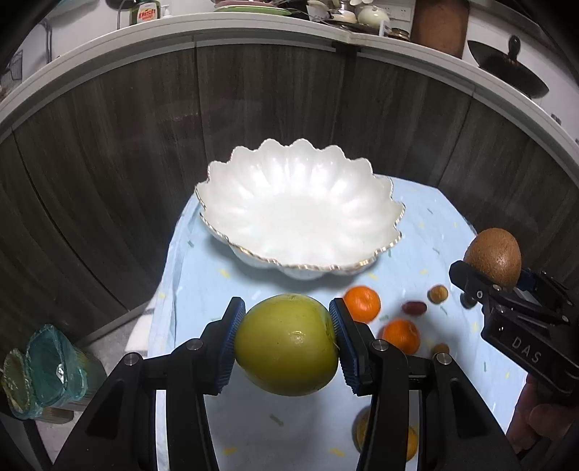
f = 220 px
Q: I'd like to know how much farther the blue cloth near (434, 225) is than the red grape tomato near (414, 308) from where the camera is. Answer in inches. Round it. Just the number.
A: 5
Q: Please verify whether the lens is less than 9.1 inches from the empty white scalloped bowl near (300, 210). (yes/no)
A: No
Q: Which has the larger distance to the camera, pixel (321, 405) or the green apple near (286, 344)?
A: pixel (321, 405)
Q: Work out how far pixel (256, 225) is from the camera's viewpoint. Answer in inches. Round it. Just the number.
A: 12
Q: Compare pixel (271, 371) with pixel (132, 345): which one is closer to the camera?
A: pixel (271, 371)
